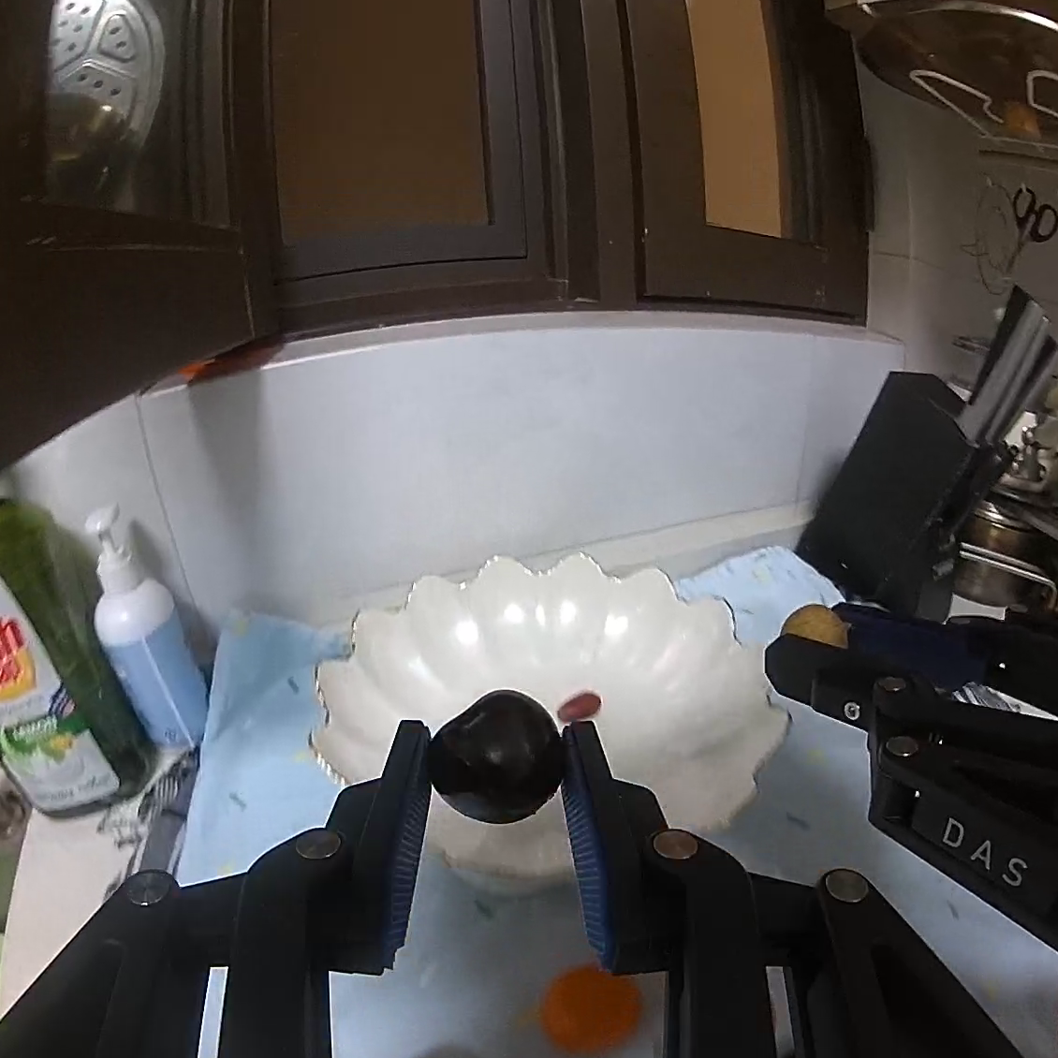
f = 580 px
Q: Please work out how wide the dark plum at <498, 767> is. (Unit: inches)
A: 1.1 in.
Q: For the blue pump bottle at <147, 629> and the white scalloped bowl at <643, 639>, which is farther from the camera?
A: The white scalloped bowl.
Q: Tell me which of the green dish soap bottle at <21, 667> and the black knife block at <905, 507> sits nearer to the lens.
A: The green dish soap bottle.
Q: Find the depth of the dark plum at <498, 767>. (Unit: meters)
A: 0.110 m.
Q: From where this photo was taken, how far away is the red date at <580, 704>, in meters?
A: 0.381 m.
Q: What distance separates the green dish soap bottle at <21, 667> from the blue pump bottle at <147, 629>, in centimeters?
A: 9.2 cm.
